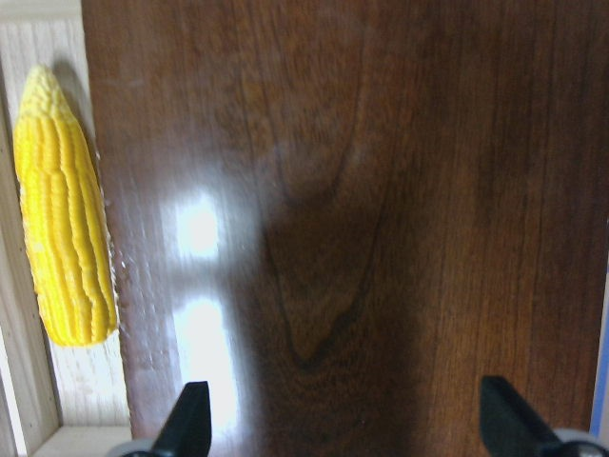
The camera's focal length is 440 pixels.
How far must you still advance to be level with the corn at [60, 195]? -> 4.5in
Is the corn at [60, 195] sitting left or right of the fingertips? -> Left
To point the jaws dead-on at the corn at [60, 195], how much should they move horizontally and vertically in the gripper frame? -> Left by 6.4in / up by 2.6in
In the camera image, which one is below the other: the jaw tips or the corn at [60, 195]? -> The jaw tips
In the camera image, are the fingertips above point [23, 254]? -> No
